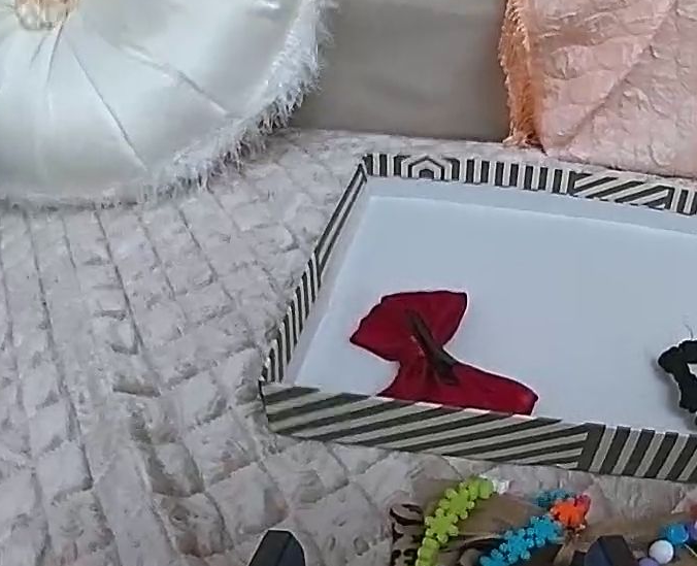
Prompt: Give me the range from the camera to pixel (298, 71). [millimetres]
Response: I'd estimate 480 mm.

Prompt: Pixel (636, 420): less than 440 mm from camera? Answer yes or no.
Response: Yes

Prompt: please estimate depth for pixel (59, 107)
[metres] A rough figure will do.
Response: I'd estimate 0.46 m.

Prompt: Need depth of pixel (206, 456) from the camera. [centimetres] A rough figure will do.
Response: Roughly 29 cm from the viewpoint.

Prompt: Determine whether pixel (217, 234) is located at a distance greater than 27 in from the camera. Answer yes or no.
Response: No

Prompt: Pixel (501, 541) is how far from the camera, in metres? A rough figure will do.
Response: The depth is 0.22 m.

